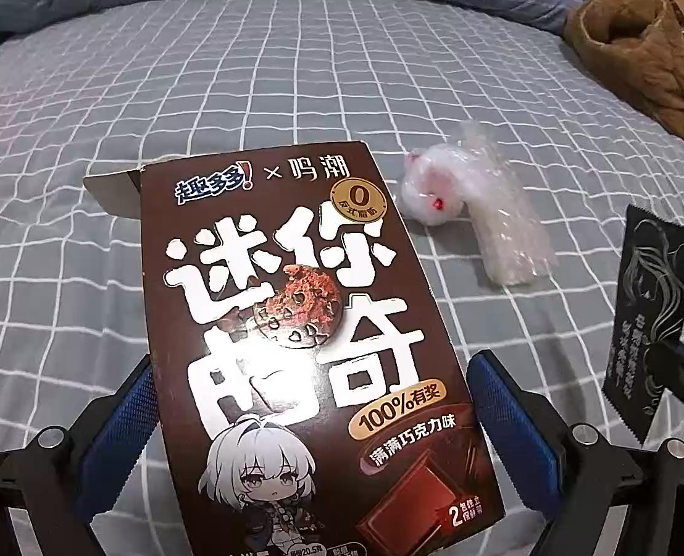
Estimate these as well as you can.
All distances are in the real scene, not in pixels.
Question: Please determine how far apart pixel (246, 236) and pixel (396, 340) are.
Answer: about 2.0 inches

Question: camera to pixel (236, 50) distance pls
Answer: about 17.1 inches

Question: How much distance separates the camera from pixel (421, 411)?
Answer: about 3.7 inches

Question: If you measured straight from pixel (442, 542) to pixel (421, 411) with a ruler, what would you get?
Answer: about 1.5 inches

Question: Say how far pixel (434, 515) is from pixel (236, 50).
Answer: about 21.1 inches

